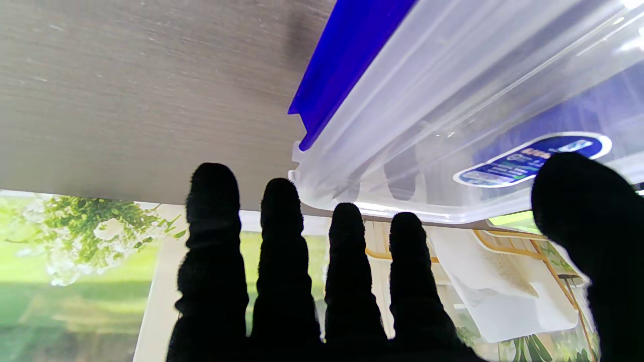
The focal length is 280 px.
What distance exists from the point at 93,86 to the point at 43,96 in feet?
0.136

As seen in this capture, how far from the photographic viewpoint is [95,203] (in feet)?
1.196

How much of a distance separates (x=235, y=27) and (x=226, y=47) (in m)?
0.015

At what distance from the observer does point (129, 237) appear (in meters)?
0.366

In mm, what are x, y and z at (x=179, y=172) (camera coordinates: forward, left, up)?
(296, 161, 6)

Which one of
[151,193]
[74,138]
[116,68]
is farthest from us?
[151,193]

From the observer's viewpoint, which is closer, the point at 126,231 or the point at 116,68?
the point at 116,68

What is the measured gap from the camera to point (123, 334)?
0.330 metres

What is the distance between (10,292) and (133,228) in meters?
0.137

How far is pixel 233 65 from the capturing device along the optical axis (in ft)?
0.520

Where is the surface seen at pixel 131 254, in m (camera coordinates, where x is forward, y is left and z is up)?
(0.361, 0.261, -0.101)

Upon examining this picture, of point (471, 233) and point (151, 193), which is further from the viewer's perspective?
point (471, 233)

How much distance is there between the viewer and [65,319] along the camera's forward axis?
31.7cm

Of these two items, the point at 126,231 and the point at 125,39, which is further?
the point at 126,231

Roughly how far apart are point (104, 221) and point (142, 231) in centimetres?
4.7

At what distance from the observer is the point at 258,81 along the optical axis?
0.560 feet

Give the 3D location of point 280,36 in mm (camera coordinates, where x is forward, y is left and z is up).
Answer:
(142, 25, 73)

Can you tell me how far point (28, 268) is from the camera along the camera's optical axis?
12.71 inches

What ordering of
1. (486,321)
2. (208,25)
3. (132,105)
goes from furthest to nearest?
(486,321) > (132,105) > (208,25)

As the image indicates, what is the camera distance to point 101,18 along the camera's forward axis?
0.130 m

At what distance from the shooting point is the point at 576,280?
597 millimetres

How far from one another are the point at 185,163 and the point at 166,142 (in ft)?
0.128

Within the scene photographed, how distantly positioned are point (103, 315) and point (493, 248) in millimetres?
664
